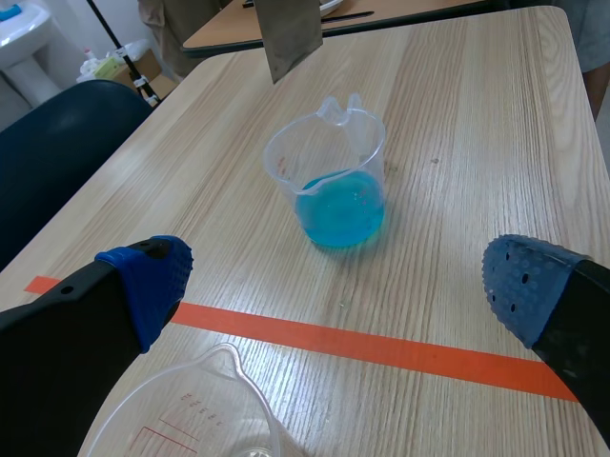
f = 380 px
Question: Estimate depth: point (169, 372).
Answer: Around 7.1 in

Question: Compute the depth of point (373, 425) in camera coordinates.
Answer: Around 8.8 in

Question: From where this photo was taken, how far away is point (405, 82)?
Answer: Around 18.5 in

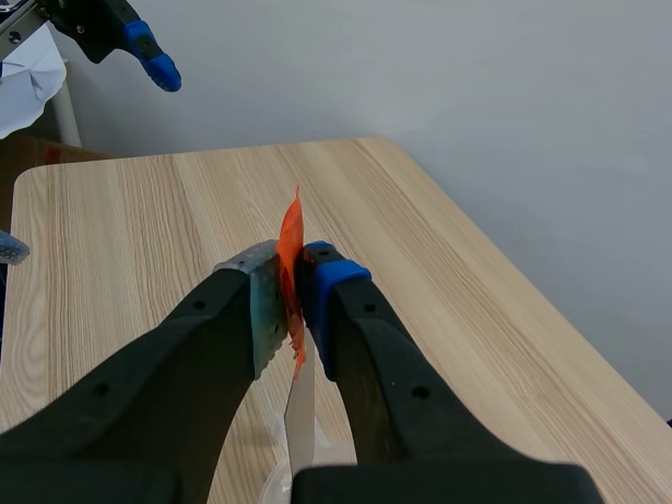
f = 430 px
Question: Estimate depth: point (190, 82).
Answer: Around 31.3 in

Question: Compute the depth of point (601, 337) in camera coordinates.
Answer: Around 40.6 in

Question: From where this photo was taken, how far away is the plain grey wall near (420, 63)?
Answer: Around 27.8 in

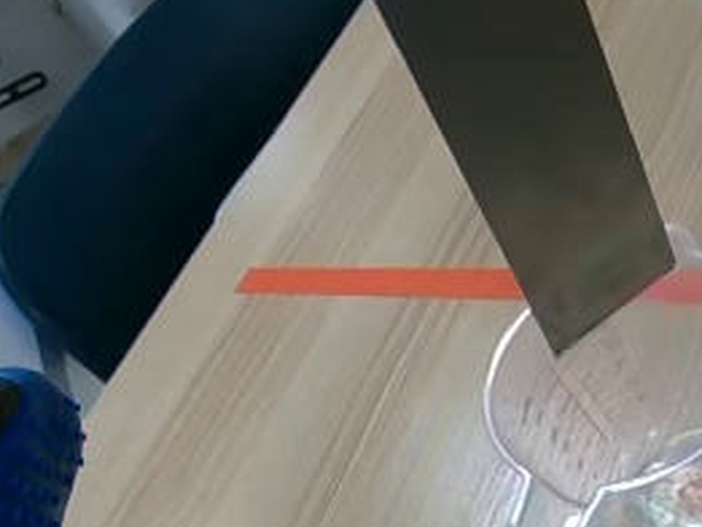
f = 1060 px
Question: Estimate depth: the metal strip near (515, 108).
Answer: Around 10.4 in

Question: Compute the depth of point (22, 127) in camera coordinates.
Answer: Around 106.3 in

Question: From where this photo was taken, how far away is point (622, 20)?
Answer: Around 24.5 in

